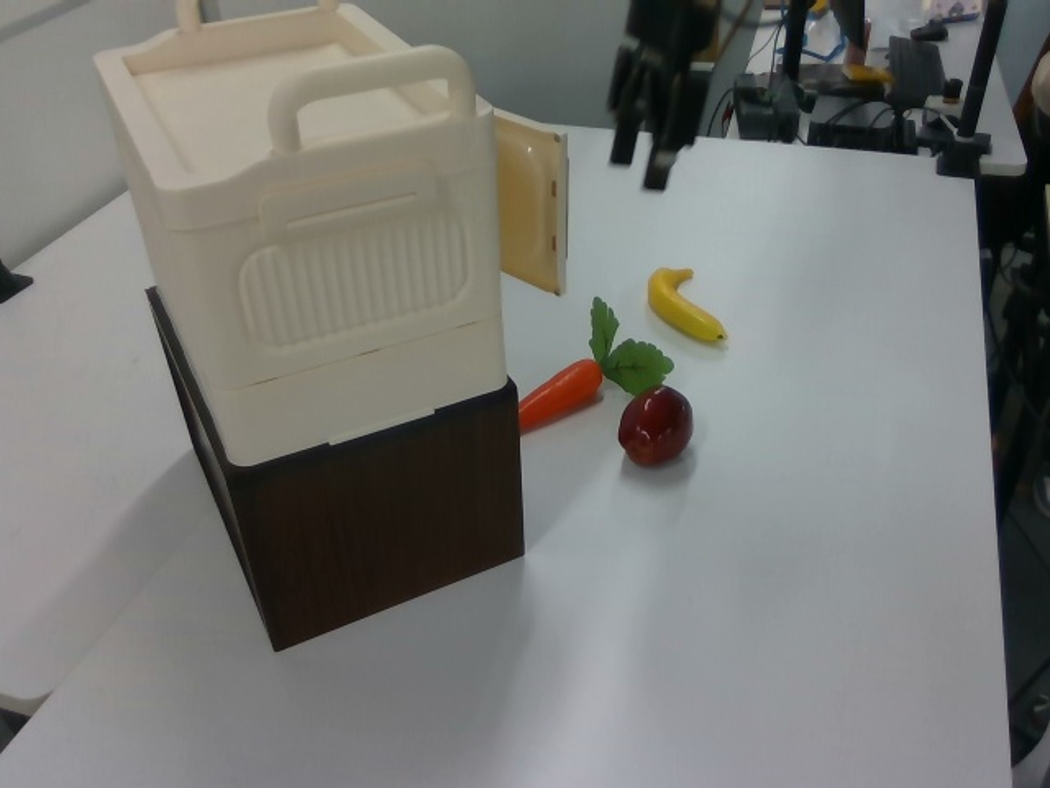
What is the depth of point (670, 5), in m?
0.814
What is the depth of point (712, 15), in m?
0.828
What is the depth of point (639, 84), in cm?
88.6
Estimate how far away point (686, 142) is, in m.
0.837
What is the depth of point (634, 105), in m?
0.909
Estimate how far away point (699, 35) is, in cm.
82.8
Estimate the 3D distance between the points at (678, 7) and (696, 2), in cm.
1.8
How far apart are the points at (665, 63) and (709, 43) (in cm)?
4.2
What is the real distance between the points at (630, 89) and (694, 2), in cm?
9.6
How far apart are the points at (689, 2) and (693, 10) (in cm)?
0.7
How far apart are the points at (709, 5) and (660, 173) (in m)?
0.139
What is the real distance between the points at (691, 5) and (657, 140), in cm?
10.9
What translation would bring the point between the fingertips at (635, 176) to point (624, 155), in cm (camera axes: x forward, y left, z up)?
2.7, 0.8, 2.6
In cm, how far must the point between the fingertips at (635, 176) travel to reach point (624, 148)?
4.0
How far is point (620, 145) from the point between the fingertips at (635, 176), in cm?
4.1
